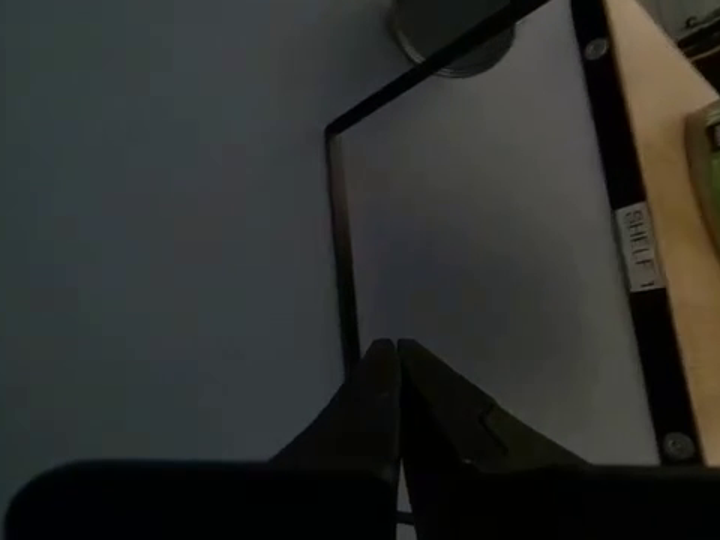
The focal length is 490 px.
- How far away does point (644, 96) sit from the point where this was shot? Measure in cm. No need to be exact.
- 17 centimeters
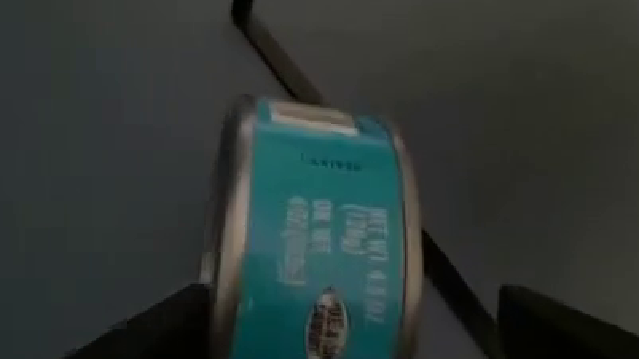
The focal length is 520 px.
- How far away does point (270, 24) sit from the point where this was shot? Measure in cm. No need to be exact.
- 23 centimeters
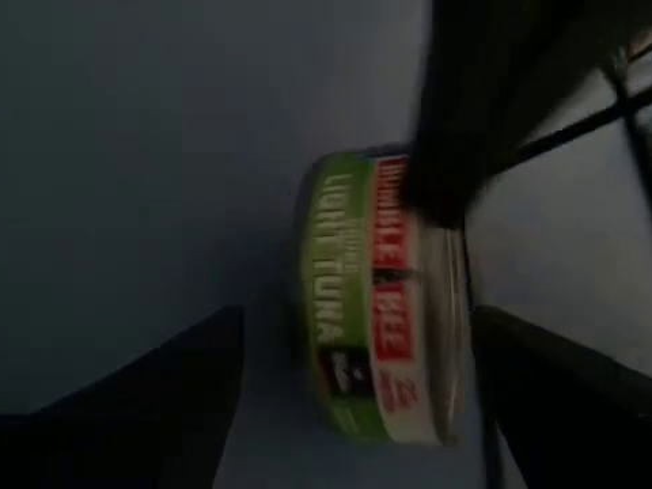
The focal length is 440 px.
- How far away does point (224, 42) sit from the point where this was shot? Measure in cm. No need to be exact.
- 18 centimeters
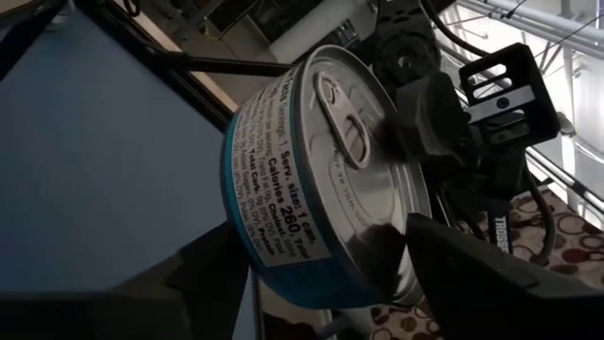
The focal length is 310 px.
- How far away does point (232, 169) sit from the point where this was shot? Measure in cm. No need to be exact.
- 9 centimeters
